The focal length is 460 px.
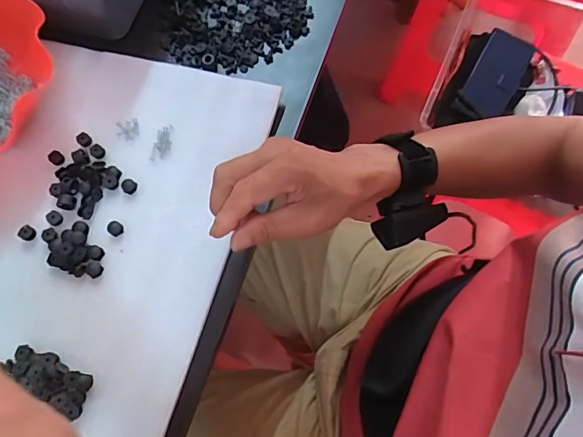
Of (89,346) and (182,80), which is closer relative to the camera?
(89,346)

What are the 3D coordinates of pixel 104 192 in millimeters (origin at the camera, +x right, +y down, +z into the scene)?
(-181, -26, 448)

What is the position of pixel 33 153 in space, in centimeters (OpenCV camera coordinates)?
(-26.3, -6.7, 47.1)

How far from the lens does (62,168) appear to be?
452 millimetres

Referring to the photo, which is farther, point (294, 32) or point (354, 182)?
point (294, 32)

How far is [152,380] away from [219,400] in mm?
197

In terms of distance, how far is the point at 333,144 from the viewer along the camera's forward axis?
104.5 centimetres

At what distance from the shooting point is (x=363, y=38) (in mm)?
1410

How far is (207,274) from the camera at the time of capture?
414 mm

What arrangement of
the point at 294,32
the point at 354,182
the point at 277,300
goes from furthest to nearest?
the point at 277,300 > the point at 294,32 > the point at 354,182

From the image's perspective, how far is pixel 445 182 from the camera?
45.0cm

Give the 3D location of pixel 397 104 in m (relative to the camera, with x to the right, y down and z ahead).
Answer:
(0.312, -0.334, 1.359)

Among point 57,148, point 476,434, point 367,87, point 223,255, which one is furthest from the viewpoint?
point 367,87

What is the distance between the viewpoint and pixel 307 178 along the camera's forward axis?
330 millimetres

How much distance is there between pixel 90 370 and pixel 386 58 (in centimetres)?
124.6

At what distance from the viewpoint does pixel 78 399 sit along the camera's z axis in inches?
14.79

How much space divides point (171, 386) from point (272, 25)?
0.39 m

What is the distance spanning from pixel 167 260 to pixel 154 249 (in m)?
0.02

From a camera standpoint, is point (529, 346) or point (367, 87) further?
point (367, 87)

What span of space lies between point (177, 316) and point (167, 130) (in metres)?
0.19

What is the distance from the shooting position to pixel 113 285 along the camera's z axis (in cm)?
41.9

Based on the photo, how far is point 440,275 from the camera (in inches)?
21.25

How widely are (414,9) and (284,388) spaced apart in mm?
1018
